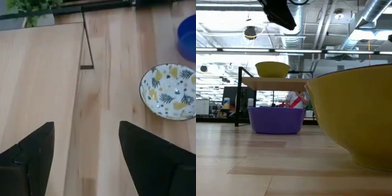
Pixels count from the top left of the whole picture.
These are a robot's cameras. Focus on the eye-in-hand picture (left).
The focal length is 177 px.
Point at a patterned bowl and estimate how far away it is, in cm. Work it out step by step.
Pixel: (174, 91)
Opposite edges: (174, 63), (174, 119)
Size in the image = 119 − 63 = 56 px
Real size ≈ 11.6 cm
Depth = focal length × real size ÷ size in the image = 177 × 11.6 ÷ 56 = 36.7 cm
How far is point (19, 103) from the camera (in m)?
0.30
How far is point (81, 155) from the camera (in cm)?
38.7
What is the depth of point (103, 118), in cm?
40.9
